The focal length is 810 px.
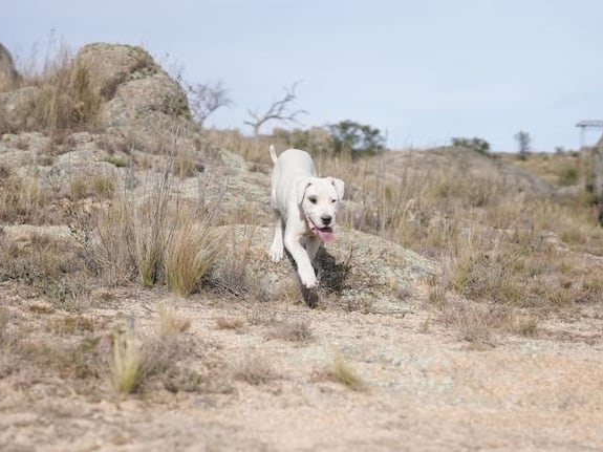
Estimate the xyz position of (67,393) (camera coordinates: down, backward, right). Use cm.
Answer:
(98, -471, -137)

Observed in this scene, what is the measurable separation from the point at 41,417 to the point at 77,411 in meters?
0.20

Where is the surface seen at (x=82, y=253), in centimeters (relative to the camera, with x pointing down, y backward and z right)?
(27, -796, -217)

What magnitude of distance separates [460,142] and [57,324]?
25687mm

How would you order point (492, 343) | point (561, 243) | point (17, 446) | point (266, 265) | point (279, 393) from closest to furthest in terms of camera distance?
point (17, 446) < point (279, 393) < point (492, 343) < point (266, 265) < point (561, 243)

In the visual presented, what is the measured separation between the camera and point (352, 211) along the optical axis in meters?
12.0

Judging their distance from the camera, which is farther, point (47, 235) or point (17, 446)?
point (47, 235)

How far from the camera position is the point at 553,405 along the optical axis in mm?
5242

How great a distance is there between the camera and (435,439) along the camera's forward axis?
14.8 feet

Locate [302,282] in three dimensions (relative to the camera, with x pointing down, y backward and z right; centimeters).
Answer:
(51, -723, 1)

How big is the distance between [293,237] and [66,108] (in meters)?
8.18

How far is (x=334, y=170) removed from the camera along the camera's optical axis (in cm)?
1464

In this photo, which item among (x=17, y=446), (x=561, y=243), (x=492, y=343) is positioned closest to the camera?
(x=17, y=446)

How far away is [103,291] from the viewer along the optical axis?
23.4 feet

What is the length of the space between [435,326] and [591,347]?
1.29m

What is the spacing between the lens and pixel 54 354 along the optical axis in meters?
5.12

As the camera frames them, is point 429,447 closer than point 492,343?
Yes

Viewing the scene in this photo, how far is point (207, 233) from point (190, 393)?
2943 mm

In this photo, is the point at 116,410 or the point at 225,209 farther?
the point at 225,209

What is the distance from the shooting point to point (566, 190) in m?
24.7

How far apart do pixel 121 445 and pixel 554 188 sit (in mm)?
23447

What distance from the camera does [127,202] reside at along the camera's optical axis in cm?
799

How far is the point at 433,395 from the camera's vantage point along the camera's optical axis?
17.2 feet
